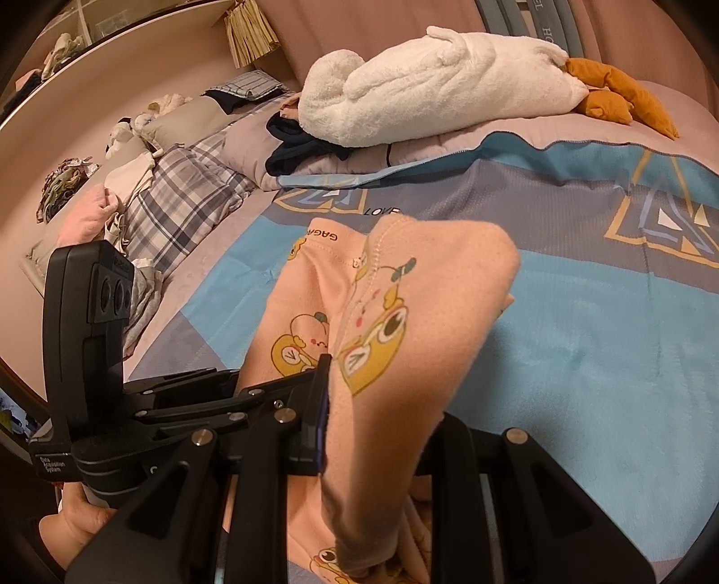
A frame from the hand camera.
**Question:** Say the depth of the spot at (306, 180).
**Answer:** approximately 22.2 inches

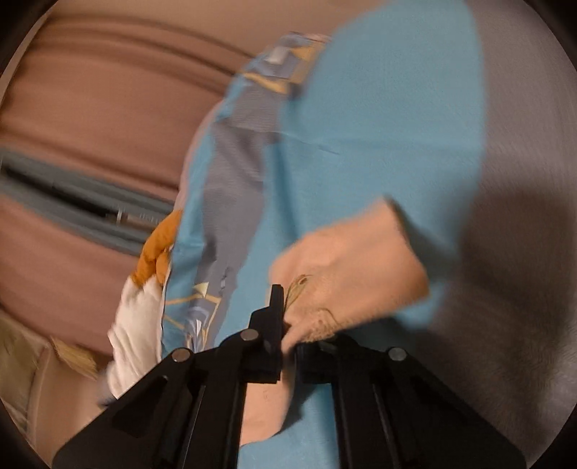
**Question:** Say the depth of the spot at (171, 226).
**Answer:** approximately 23.3 inches

